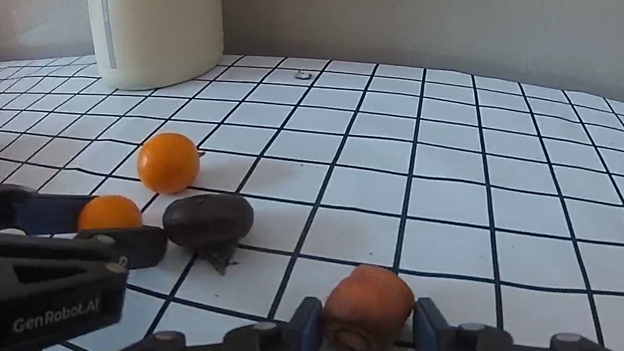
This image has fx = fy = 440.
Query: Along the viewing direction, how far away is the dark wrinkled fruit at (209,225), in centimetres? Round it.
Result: Depth: 19 cm.
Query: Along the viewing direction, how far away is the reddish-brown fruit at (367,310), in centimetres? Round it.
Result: Depth: 14 cm.
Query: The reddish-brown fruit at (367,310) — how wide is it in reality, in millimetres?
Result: Approximately 25 mm.
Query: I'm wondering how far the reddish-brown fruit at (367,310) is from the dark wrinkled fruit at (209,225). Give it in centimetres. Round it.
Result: Somewhere around 9 cm.
